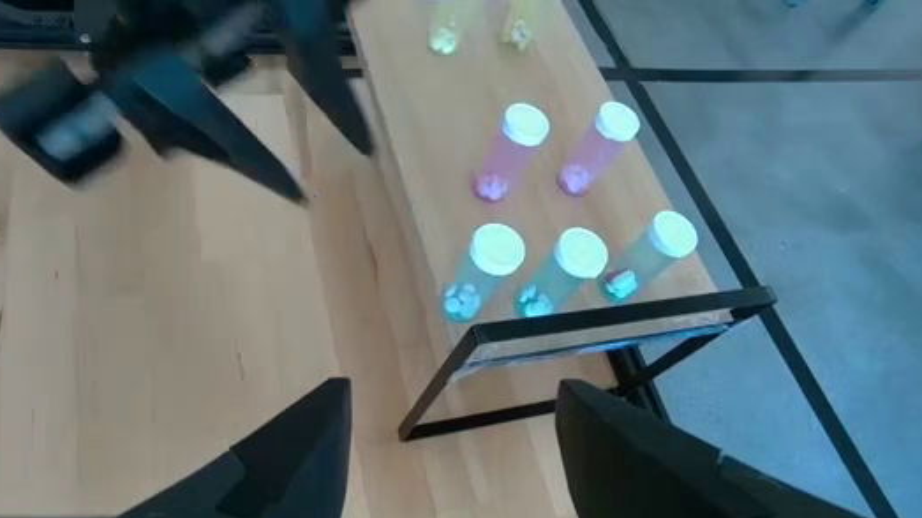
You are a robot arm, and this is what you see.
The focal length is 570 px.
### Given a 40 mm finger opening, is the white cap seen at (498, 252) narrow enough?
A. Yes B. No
A. Yes

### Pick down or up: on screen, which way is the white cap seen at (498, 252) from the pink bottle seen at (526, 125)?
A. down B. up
A. down

